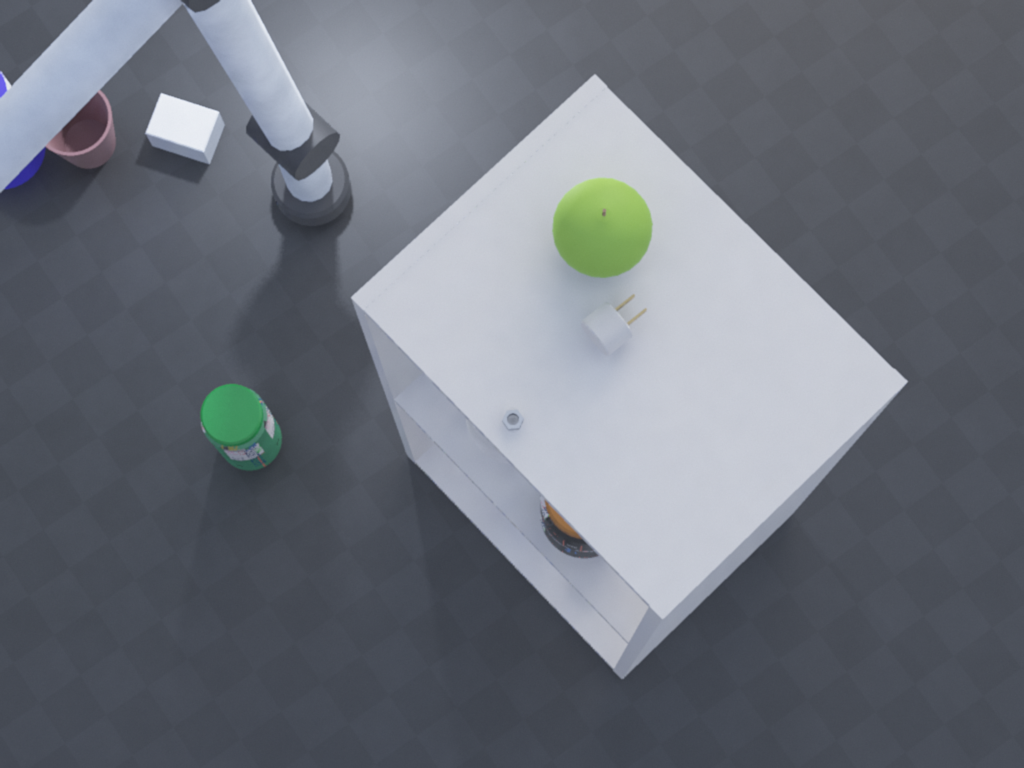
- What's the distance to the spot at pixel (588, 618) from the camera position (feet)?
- approximately 6.6 ft
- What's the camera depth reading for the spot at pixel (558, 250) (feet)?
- approximately 4.6 ft
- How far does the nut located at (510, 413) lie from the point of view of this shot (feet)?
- approximately 4.6 ft
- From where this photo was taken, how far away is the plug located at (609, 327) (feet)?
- approximately 4.6 ft
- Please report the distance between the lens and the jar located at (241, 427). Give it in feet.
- approximately 6.3 ft
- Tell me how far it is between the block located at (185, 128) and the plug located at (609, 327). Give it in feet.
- approximately 2.7 ft
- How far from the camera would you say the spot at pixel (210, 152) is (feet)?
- approximately 6.9 ft
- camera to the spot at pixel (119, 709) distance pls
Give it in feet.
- approximately 6.6 ft
